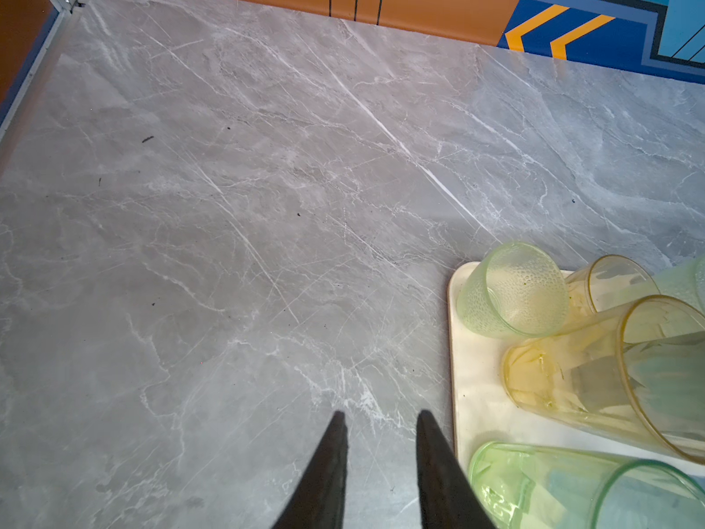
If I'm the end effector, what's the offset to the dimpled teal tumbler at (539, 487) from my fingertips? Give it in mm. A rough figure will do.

right 93, then down 102, then forward 37

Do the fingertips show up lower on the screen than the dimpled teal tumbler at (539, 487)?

no

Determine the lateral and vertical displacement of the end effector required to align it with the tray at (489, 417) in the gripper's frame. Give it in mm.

right 100, then down 157

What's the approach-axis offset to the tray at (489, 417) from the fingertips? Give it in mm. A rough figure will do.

121

